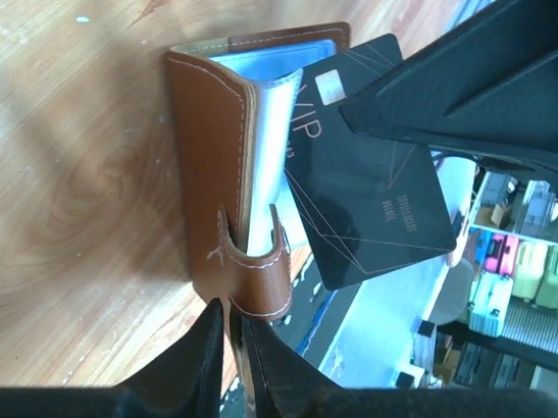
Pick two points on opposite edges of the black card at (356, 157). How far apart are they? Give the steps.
Physical size ~ 8.4 cm
Endpoints: (327, 59), (390, 270)
Size in pixels = sqrt((390 - 327)**2 + (270 - 59)**2) = 220 px
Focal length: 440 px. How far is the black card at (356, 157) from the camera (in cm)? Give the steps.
Distance from the camera = focal length * physical size / size in pixels = 440 * 8.4 / 220 = 16.8 cm
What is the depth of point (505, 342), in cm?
369.8
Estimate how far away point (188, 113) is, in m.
0.15
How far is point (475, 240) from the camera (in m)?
3.98
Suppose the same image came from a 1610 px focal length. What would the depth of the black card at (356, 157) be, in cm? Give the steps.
Distance from the camera = focal length * physical size / size in pixels = 1610 * 8.4 / 220 = 61.5 cm
